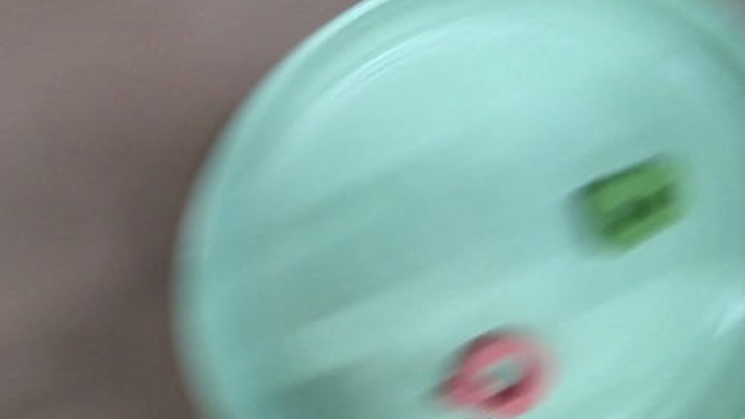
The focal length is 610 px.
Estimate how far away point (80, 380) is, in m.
0.213
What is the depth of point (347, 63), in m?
0.179
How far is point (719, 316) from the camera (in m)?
0.208
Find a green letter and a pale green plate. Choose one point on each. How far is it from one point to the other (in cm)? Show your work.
Green letter: at (634, 200), depth ~ 19.8 cm
Pale green plate: at (337, 226), depth ~ 19.8 cm
Offset in the image plane ~ 9.8 cm
Depth offset = 19.8 - 19.8 = 0.0 cm
Straight-line distance = sqrt(offset in the image plane**2 + depth offset**2) = sqrt(9.8**2 + 0.0**2) = 9.8 cm
